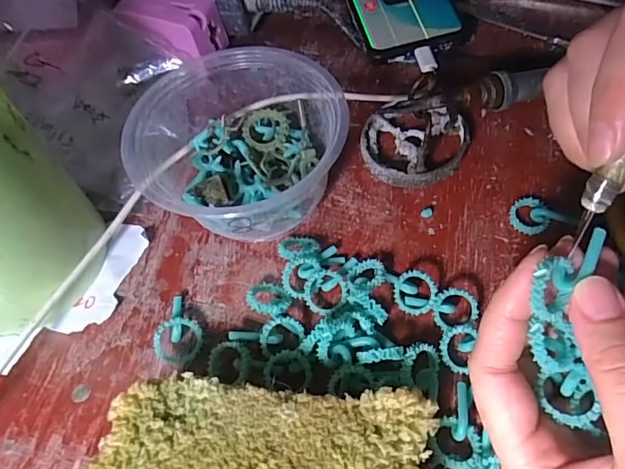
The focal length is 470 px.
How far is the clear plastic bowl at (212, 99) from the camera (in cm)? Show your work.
Endpoints: (120, 137), (347, 137)
Actual size ≈ 13.2 cm
Size in the image = 347 - 120 = 227 px
Depth = focal length · actual size / size in the image = 470 · 13.2 / 227 = 27.3 cm
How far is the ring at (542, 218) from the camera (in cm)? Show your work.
Endpoints: (524, 196), (575, 225)
Actual size ≈ 3.4 cm
Size in the image = √((575 - 524)² + (225 - 196)²) = 59 px
Depth = focal length · actual size / size in the image = 470 · 3.4 / 59 = 27.1 cm
